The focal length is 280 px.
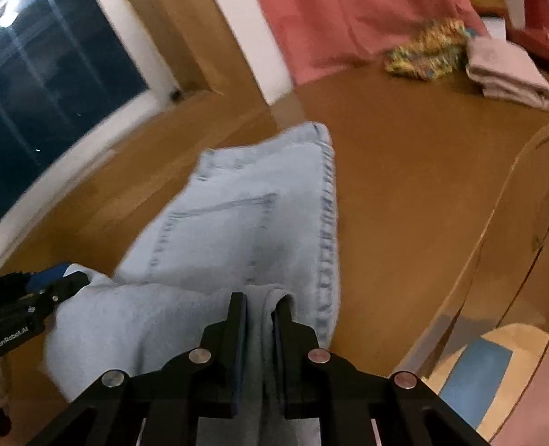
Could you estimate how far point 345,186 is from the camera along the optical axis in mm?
282

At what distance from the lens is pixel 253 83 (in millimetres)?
478

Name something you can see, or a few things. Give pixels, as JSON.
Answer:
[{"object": "dark window", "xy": [2, 96]}]

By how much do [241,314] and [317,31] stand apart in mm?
630

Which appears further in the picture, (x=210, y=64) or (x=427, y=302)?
(x=210, y=64)

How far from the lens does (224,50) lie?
40.8cm

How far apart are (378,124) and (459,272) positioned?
236 millimetres

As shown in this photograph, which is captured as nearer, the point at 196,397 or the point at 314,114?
the point at 196,397

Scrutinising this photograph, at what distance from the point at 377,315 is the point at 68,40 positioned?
1.917ft

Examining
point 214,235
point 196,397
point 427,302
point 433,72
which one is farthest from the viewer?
point 433,72

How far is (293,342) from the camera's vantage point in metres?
0.092

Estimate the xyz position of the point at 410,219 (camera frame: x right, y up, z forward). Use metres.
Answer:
(0.117, 0.003, 0.222)

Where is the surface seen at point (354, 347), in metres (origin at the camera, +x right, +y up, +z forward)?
(0.054, -0.081, 0.168)

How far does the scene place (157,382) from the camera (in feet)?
0.215

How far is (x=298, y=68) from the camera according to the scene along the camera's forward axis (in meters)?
0.549

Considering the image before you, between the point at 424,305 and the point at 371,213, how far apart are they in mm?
102

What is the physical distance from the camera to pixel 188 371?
0.071 meters

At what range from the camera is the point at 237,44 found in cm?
42.0
